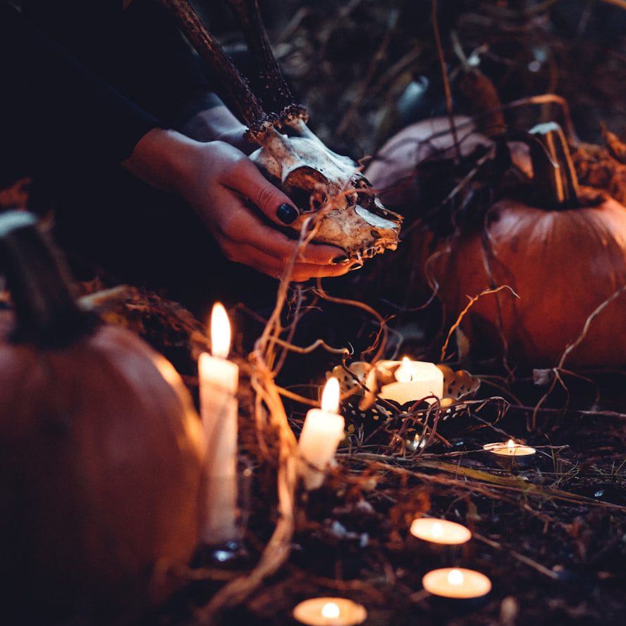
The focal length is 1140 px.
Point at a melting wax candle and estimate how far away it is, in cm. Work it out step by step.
Position in the image: (220, 431)
Edges: (217, 302), (222, 542)
Span in pixels = √((222 - 217)² + (542 - 302)²) = 240 px
True span ≈ 17.3 cm
Depth = focal length · true span / span in pixels = 1140 · 17.3 / 240 = 82.2 cm
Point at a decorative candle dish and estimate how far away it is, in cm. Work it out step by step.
Position in the image: (392, 408)
Edges: (341, 393), (480, 404)
Span in pixels = √((480 - 341)² + (404 - 393)²) = 139 px
True span ≈ 13.3 cm
Depth = focal length · true span / span in pixels = 1140 · 13.3 / 139 = 109.1 cm
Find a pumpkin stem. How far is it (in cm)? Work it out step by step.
Position in the image: (37, 282)
Edges: (8, 212), (63, 344)
Span in pixels = √((63 - 8)² + (344 - 212)²) = 143 px
True span ≈ 9.2 cm
Depth = focal length · true span / span in pixels = 1140 · 9.2 / 143 = 73.3 cm
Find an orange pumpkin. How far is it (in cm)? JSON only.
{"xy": [36, 451], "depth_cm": 70.7}
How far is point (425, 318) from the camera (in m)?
1.453
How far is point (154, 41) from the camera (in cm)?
130.1
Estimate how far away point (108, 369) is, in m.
0.735
